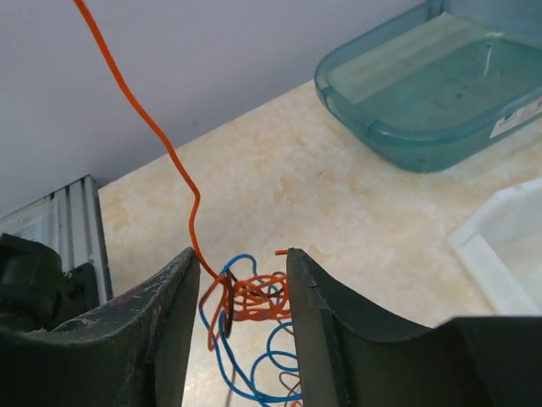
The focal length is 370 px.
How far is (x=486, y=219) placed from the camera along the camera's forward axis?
1.098 ft

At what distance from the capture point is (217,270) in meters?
0.44

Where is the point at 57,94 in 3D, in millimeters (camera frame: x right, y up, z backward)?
(-326, 166, -541)

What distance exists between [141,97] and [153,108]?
2.9 centimetres

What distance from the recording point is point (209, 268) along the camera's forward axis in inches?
17.43

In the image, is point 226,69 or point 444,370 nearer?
point 444,370

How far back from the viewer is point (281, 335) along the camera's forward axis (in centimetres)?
37.1

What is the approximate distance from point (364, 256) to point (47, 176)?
0.54 metres

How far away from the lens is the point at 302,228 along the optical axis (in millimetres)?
451

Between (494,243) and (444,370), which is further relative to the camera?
(494,243)

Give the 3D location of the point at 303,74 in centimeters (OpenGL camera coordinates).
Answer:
(6.1, 24.4, -69.7)

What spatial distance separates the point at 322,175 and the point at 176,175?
23.5 cm

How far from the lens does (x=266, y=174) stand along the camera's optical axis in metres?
0.53

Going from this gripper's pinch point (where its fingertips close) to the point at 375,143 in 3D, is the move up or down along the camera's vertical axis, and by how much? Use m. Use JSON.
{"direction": "up", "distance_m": 0.089}

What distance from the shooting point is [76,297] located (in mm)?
452

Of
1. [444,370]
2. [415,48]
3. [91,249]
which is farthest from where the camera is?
[415,48]

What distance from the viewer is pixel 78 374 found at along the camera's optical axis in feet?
0.15

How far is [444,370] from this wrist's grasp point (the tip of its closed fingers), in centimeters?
11.6

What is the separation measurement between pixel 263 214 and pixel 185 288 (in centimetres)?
37.4

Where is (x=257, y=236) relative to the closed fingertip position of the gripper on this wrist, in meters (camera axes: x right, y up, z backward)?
(-0.007, -0.019, -0.313)

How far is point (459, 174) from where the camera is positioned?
0.45 meters

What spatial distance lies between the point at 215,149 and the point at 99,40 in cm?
23.1

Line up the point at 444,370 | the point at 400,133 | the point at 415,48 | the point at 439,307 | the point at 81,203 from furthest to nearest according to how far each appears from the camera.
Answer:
the point at 415,48, the point at 81,203, the point at 400,133, the point at 439,307, the point at 444,370

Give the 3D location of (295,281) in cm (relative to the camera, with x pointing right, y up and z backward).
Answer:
(0.8, -2.4, -11.3)

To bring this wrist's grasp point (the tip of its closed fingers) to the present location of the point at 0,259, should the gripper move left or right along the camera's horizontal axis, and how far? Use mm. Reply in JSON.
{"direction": "left", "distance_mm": 243}

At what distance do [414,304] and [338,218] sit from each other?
0.13m

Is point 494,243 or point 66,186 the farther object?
point 66,186
